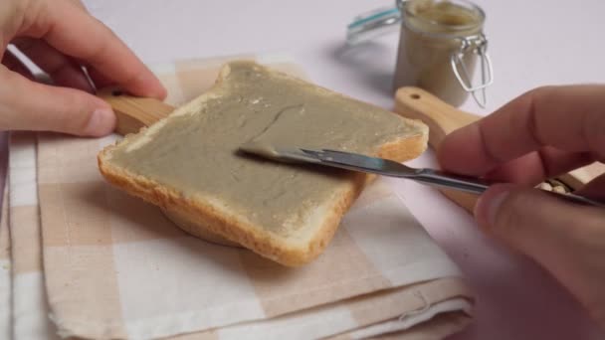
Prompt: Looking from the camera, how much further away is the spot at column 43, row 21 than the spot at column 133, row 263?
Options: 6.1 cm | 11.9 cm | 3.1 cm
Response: 6.1 cm

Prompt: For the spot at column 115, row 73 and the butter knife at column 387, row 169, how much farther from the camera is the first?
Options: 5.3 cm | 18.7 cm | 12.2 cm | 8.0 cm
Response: 8.0 cm

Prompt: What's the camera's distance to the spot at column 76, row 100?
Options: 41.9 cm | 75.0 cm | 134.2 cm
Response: 41.9 cm

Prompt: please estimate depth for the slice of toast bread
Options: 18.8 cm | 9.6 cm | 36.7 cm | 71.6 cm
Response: 36.7 cm

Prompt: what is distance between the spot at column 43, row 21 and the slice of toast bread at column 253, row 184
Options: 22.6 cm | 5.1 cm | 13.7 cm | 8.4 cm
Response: 13.7 cm

